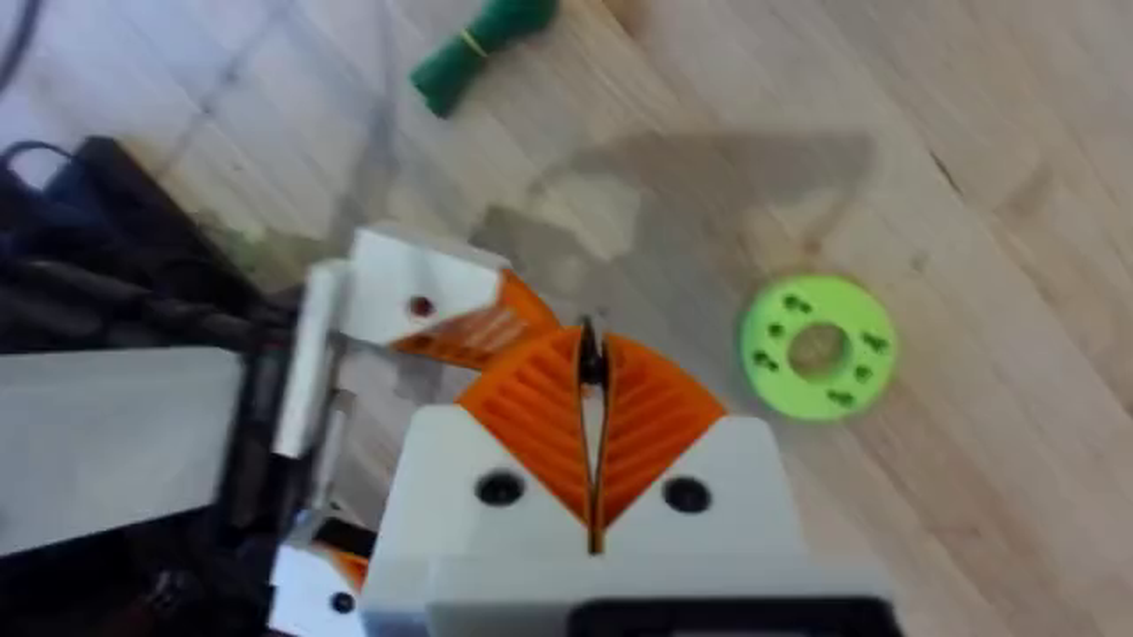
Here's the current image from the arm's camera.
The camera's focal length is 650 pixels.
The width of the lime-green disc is 9cm.
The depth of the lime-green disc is 39cm.
